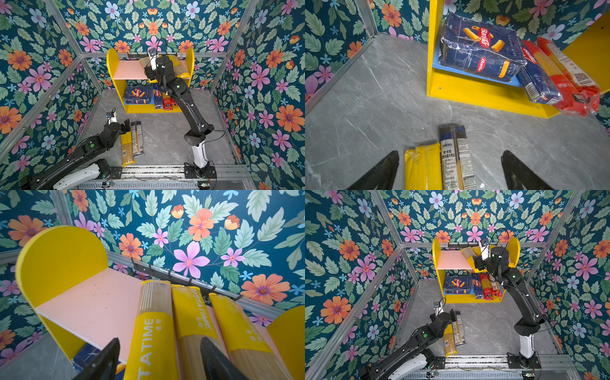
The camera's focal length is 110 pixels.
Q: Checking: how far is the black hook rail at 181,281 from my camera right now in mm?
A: 409
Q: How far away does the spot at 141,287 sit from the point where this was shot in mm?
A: 299
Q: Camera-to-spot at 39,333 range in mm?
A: 573
